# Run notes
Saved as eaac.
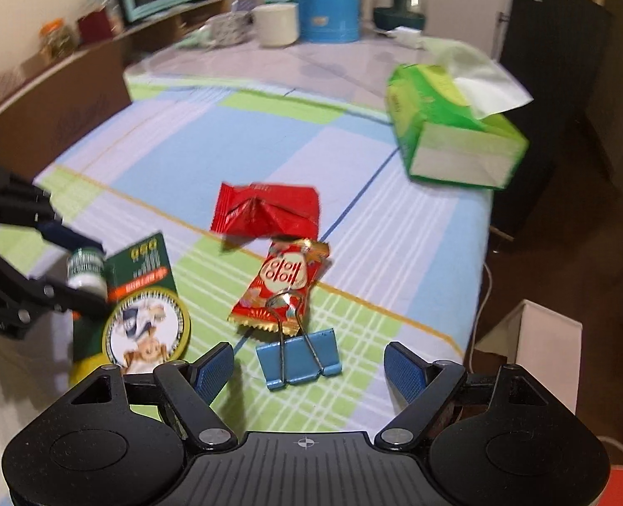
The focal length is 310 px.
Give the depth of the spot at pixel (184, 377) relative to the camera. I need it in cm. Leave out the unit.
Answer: 8.7
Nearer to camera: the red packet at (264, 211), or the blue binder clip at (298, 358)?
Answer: blue binder clip
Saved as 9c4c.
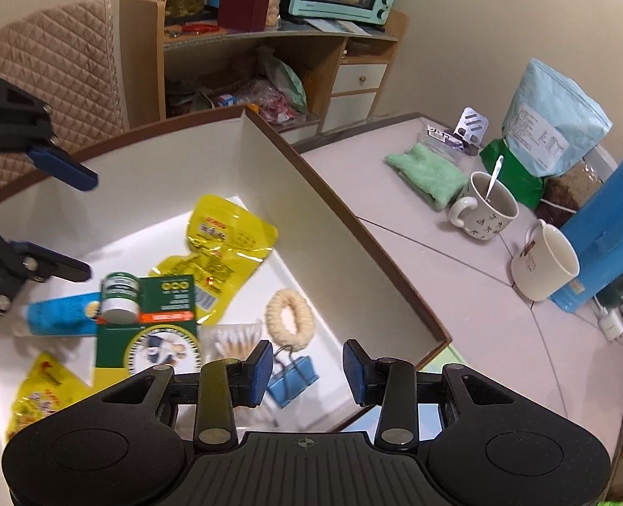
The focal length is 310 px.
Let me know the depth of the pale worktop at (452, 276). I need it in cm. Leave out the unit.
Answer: 35.5
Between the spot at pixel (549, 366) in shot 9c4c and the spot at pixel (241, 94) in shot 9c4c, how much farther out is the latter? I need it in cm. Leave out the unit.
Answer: 60.1
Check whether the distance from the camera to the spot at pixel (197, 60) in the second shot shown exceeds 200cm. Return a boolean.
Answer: false
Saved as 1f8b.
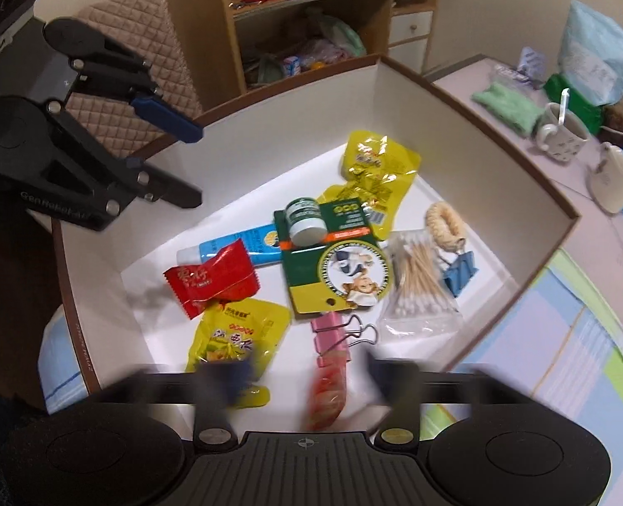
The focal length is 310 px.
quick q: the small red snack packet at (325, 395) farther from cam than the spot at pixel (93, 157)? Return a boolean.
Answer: true
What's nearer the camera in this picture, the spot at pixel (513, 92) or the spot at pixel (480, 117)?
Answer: spot at pixel (480, 117)
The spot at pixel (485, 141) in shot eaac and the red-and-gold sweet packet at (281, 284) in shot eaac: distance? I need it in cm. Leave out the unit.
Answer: 22.2
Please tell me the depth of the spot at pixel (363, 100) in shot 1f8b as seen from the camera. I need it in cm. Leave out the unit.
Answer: 31.7
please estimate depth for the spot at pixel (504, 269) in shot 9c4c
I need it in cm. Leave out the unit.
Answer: 39.0
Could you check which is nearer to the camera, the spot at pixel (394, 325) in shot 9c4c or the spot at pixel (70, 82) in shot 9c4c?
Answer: spot at pixel (394, 325) in shot 9c4c
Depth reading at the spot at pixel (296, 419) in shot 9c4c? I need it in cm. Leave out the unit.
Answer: 22.0
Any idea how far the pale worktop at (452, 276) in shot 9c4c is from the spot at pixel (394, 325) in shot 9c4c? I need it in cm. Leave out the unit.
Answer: 20.3
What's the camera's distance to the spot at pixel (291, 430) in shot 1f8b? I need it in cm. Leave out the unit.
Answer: 21.9
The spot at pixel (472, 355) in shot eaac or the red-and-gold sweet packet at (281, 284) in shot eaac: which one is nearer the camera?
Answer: red-and-gold sweet packet at (281, 284) in shot eaac
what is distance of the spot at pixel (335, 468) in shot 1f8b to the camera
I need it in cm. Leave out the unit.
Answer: 4.6
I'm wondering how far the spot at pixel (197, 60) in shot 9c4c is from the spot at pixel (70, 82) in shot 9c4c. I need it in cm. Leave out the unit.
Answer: 54.1
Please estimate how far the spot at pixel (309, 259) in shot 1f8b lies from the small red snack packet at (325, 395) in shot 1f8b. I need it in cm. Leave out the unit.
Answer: 11.8
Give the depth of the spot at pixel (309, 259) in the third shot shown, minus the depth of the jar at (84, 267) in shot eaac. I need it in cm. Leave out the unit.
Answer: 9.9
